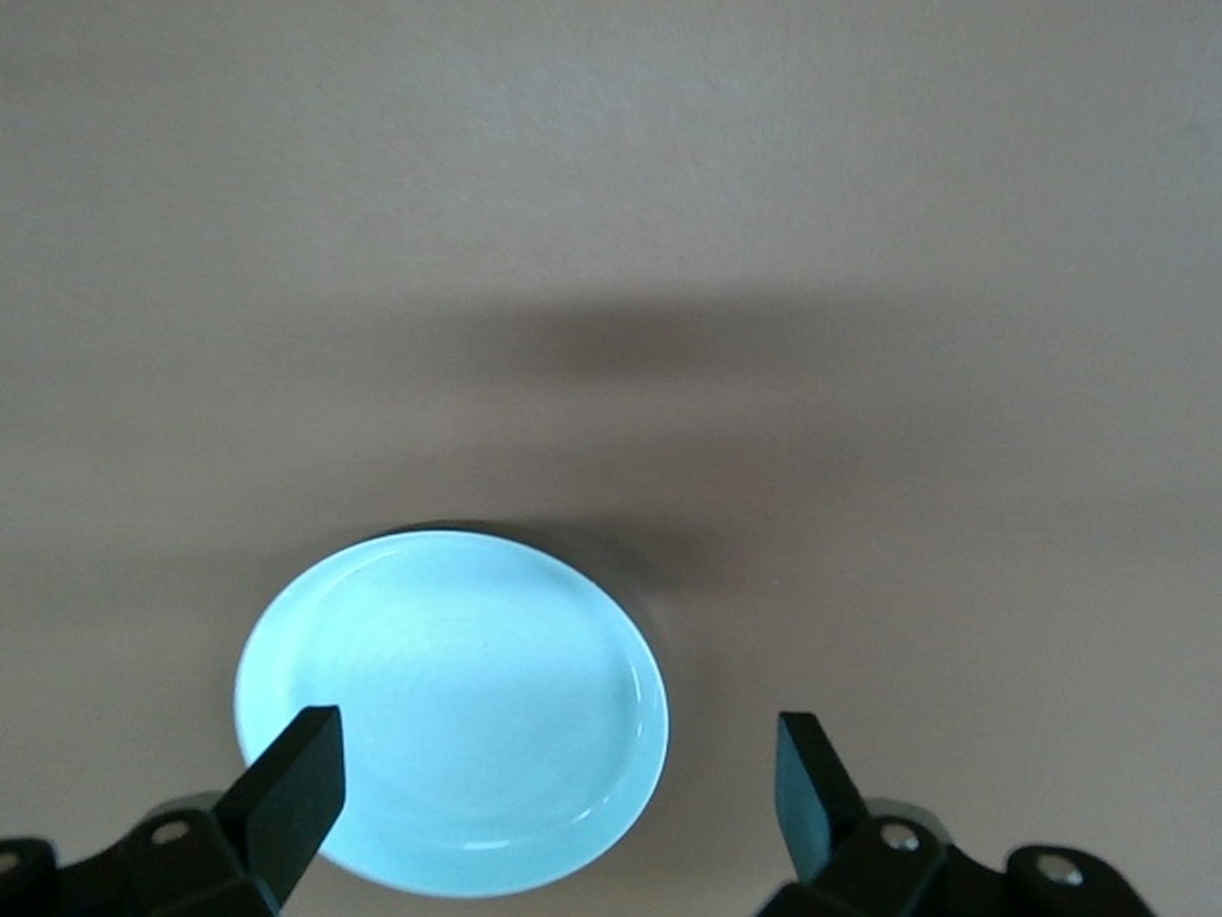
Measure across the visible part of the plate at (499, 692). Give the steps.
Real size ≈ 18.5 cm
Edge pixels: (329, 558), (583, 864)
Size in the image = √((583 - 329)² + (864 - 558)²) = 398 px
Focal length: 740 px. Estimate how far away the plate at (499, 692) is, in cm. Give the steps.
Depth = focal length × real size / size in the image = 740 × 18.5 / 398 = 34.4 cm
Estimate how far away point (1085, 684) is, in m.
0.33
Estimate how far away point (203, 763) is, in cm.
34.6
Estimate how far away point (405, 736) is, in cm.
33.9
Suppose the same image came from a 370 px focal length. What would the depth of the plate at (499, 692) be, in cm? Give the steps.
Depth = focal length × real size / size in the image = 370 × 18.5 / 398 = 17.2 cm
